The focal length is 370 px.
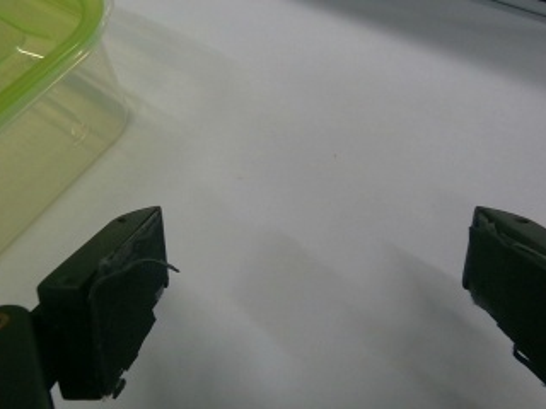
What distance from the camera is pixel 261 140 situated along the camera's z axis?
0.492ft

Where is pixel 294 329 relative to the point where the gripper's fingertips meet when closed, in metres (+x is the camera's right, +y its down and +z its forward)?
(-0.005, 0.033, 0.004)

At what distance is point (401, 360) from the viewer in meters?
0.109

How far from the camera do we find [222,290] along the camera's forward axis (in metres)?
0.125

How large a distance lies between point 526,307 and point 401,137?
86 mm

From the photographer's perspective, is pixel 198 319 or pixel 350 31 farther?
pixel 350 31

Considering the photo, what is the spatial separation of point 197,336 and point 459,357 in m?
0.080

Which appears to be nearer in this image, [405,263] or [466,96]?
[405,263]

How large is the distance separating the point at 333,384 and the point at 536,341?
0.058 metres

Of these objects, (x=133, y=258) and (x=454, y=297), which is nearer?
(x=133, y=258)

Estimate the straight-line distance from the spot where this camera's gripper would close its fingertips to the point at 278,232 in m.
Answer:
0.022

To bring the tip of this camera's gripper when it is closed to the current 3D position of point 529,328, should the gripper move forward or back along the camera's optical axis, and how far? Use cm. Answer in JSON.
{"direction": "back", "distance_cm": 4.2}

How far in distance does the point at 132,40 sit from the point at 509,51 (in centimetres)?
17.5

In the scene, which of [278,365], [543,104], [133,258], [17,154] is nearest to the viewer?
[133,258]

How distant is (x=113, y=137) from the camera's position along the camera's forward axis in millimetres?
160

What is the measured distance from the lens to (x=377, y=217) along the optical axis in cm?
12.9

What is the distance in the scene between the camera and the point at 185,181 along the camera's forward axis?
14.6cm

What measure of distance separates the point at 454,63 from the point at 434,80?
1.3cm

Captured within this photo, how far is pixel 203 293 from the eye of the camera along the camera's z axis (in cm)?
12.5

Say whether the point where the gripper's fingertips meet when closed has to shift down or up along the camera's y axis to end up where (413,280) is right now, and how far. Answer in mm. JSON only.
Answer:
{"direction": "down", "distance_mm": 18}

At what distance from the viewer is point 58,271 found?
0.066 metres

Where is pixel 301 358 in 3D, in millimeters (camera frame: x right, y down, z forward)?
(9, 47, 113)

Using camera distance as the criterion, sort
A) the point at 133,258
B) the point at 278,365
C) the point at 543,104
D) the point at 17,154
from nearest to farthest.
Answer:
1. the point at 133,258
2. the point at 278,365
3. the point at 543,104
4. the point at 17,154

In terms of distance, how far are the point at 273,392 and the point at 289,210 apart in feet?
0.196

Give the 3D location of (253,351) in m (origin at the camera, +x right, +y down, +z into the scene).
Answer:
(-0.006, 0.046, 0.115)

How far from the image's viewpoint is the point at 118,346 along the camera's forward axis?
0.072 meters

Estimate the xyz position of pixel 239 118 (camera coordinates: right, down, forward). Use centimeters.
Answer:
(-1.4, -3.6, 15.6)
